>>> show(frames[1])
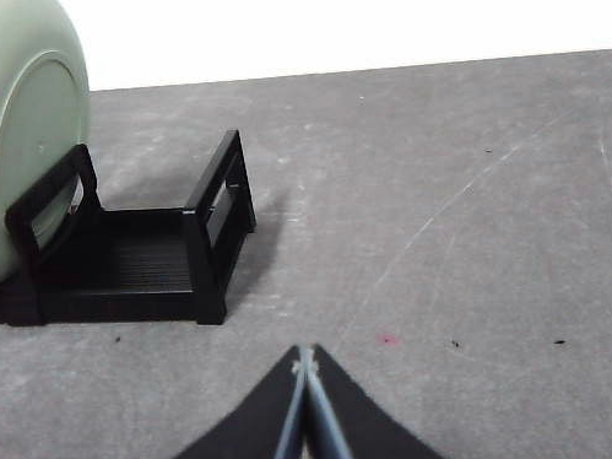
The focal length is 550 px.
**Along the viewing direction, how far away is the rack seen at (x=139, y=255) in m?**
0.40 meters

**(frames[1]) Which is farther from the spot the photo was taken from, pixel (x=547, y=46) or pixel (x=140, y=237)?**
pixel (x=547, y=46)

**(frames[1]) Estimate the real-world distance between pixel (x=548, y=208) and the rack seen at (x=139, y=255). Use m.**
0.30 meters

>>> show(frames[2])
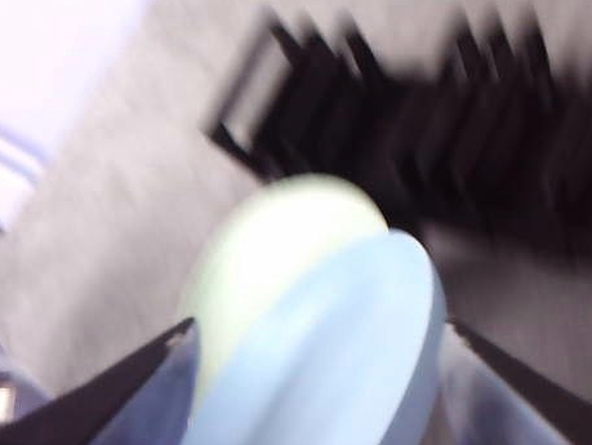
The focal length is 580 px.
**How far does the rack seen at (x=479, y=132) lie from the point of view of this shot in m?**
0.32 meters

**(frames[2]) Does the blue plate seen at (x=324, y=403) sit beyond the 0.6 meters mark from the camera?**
no

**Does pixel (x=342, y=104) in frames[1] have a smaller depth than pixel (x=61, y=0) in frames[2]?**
yes

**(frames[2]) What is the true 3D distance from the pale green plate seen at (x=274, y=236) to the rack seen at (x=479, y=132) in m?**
0.19 meters

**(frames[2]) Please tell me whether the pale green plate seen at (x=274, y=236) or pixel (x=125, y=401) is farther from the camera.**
the pale green plate seen at (x=274, y=236)

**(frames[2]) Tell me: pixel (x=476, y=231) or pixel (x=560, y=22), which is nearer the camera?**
pixel (x=476, y=231)

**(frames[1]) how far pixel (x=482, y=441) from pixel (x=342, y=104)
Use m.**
0.47 meters

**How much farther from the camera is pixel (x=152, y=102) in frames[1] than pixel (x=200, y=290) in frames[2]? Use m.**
0.26 meters

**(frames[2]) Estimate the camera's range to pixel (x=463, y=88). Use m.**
0.34 meters

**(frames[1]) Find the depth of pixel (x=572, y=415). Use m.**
0.25 meters

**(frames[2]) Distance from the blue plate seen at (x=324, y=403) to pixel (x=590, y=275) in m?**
0.17 meters

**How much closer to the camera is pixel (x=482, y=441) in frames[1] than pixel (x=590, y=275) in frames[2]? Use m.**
0.08 meters

